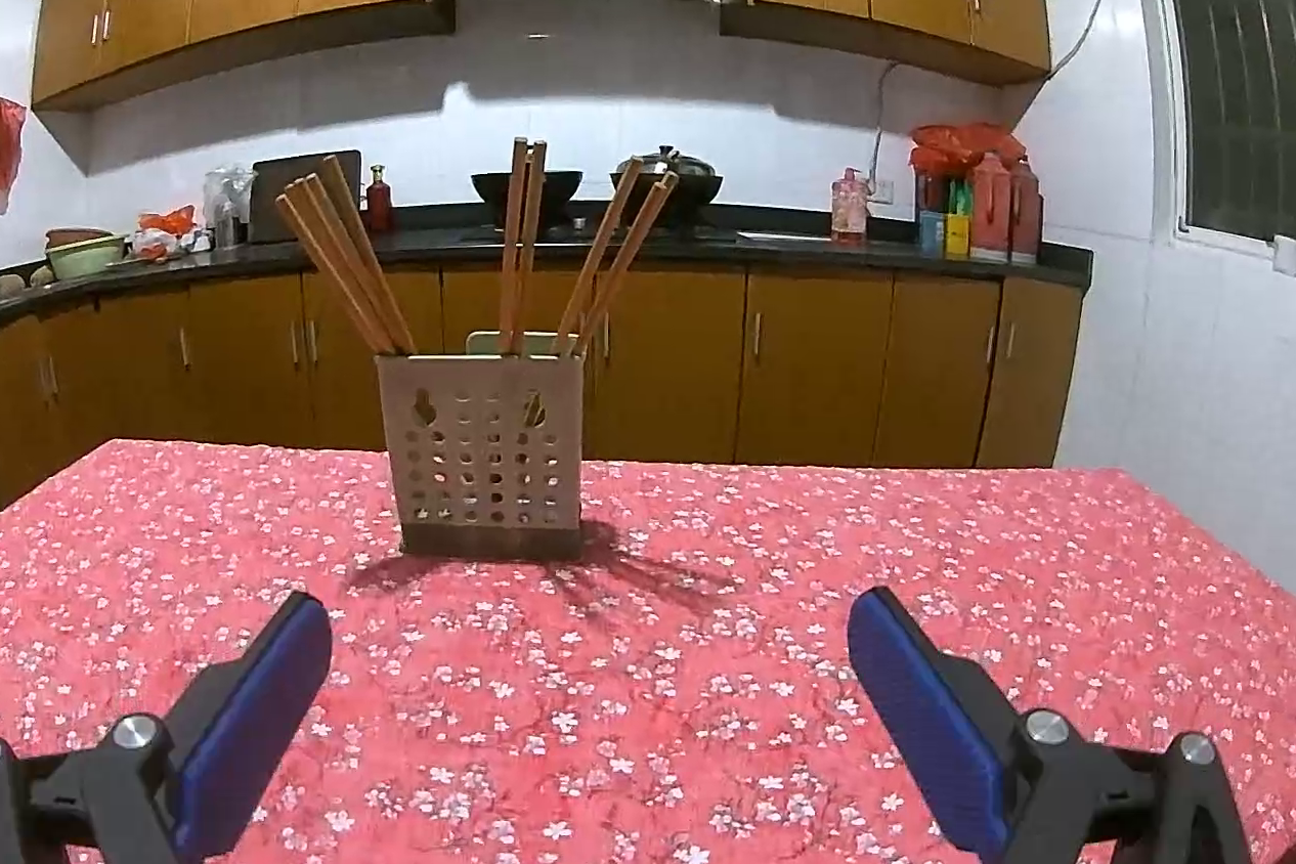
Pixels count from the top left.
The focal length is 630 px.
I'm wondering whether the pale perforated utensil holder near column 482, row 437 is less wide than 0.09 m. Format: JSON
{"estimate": false}
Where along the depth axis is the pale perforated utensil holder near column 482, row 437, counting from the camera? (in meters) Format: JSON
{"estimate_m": 0.401}
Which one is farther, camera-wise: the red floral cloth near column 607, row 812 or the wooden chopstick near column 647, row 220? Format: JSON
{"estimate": "wooden chopstick"}
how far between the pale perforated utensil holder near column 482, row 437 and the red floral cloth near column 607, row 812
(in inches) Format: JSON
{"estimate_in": 9.5}
